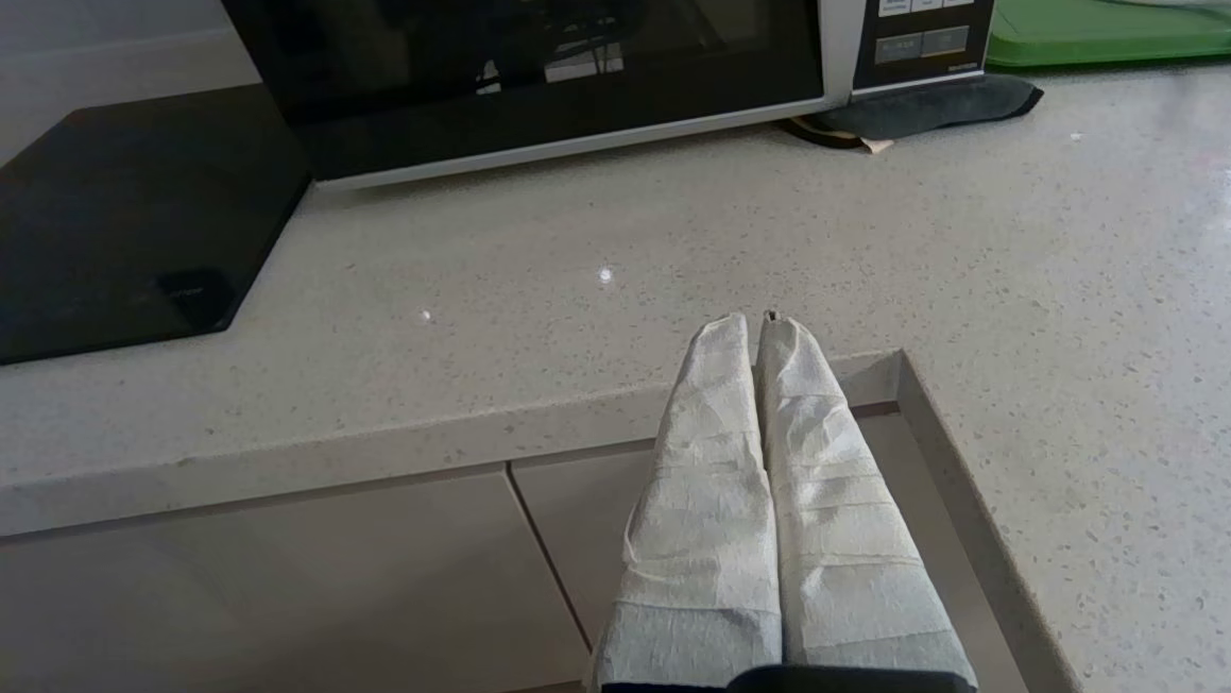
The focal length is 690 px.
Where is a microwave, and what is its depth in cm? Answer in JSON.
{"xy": [431, 83], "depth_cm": 43.9}
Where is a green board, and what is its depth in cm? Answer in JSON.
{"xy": [1055, 27], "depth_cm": 56.0}
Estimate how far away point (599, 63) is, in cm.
44.6
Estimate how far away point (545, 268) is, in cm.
43.6
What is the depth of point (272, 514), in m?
0.380
